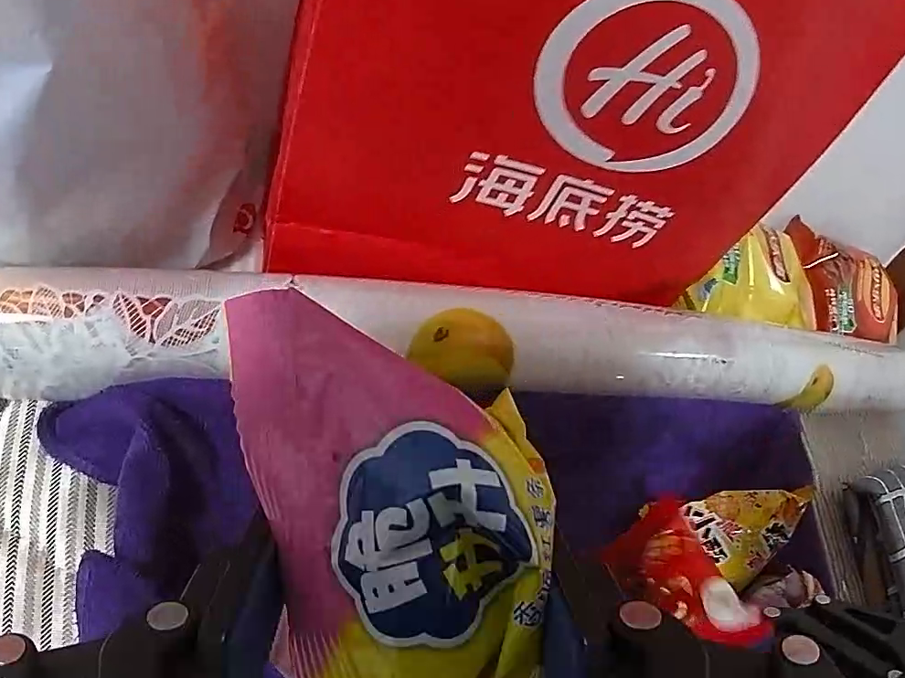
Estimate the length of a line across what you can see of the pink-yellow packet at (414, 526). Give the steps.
True span ≈ 5.0 cm
Endpoints: (279, 550), (556, 502)
Span in pixels = √((556 − 279)² + (550 − 502)²) = 281 px
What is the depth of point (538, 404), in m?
0.223
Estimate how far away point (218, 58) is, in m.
0.169
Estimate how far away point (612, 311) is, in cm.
22.2
